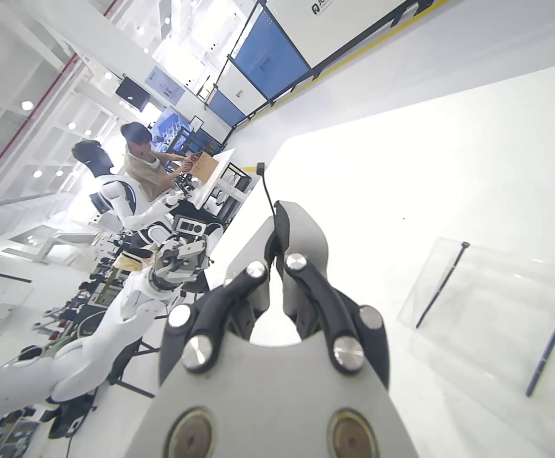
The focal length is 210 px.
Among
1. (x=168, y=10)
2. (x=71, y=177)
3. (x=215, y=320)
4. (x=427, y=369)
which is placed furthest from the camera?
(x=71, y=177)

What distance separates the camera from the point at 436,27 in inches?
56.01

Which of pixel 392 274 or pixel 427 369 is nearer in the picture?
pixel 427 369

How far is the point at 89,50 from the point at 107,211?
4.152 meters

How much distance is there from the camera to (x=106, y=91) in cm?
483.8

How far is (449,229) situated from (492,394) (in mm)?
152

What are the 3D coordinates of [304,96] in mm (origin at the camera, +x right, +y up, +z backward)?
(315, 1682, -2684)

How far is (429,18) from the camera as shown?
1522 millimetres

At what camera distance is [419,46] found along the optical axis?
1467 mm

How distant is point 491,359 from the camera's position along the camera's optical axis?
16.3 centimetres

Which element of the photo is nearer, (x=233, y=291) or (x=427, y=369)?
(x=233, y=291)

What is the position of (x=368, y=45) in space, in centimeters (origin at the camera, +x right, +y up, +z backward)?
(90.3, 180.0, -202.9)

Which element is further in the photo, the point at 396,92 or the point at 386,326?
the point at 396,92

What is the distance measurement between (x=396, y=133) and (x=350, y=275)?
10.59 inches

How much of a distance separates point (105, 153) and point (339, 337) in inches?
79.07

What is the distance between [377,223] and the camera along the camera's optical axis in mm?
302

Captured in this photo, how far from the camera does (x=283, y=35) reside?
8.099 feet

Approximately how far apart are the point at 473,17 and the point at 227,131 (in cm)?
454.1

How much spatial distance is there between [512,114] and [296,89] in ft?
11.373

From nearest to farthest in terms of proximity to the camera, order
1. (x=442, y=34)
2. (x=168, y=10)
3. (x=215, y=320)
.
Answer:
1. (x=215, y=320)
2. (x=442, y=34)
3. (x=168, y=10)

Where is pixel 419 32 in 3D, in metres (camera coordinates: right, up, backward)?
(1.079, 1.464, -1.537)

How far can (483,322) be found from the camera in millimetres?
177

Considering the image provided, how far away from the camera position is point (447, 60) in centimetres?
123.1
